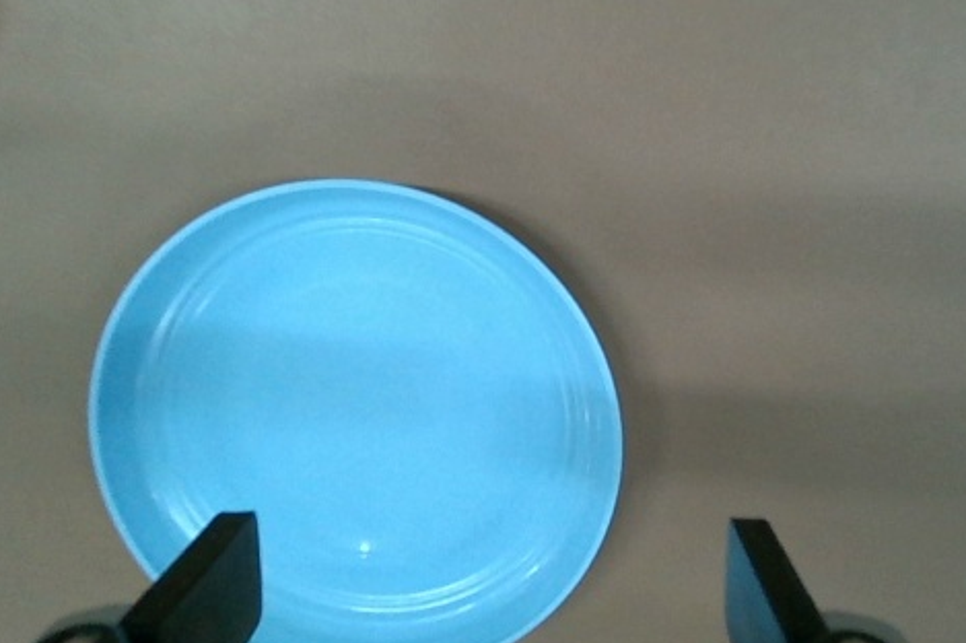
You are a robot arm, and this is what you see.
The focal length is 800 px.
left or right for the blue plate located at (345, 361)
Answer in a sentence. In the photo, the blue plate located at (345, 361) is found to the left of the gripper.
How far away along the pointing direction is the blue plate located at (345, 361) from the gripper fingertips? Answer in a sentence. Moving straight along its axis, the tool tip reaches the level of the blue plate located at (345, 361) after 144 mm.
